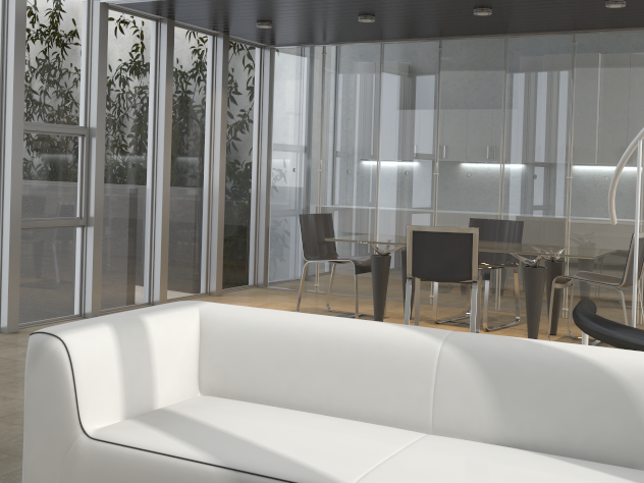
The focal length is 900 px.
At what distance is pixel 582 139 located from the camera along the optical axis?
838 centimetres

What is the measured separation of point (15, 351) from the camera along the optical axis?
248 inches

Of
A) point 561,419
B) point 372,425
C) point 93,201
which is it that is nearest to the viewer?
point 561,419

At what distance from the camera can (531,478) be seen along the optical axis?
109 inches

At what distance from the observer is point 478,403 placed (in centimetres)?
317

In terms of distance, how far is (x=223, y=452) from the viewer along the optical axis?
295cm

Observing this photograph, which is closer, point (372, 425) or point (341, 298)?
point (372, 425)

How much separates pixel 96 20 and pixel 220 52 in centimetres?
183

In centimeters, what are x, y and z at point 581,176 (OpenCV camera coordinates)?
(242, -61, 841)

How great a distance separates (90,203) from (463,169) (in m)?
3.63

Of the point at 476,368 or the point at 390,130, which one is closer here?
the point at 476,368

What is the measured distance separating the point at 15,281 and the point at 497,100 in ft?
15.6

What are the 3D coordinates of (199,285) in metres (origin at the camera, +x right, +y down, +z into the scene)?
(-1.25, 0.45, 9.27)

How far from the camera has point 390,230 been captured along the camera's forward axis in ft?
30.8

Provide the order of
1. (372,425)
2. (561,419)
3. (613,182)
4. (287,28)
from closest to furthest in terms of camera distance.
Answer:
(561,419), (372,425), (613,182), (287,28)

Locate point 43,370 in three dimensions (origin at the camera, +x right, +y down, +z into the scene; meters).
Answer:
(-0.97, 0.45, 3.19)

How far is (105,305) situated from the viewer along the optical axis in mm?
8045

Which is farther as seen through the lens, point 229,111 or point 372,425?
point 229,111

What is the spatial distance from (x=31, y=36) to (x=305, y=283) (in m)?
4.10

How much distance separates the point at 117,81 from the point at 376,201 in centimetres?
300

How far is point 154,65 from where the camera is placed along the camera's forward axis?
27.6ft

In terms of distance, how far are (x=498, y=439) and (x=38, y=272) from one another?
16.7 ft

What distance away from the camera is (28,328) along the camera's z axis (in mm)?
7175
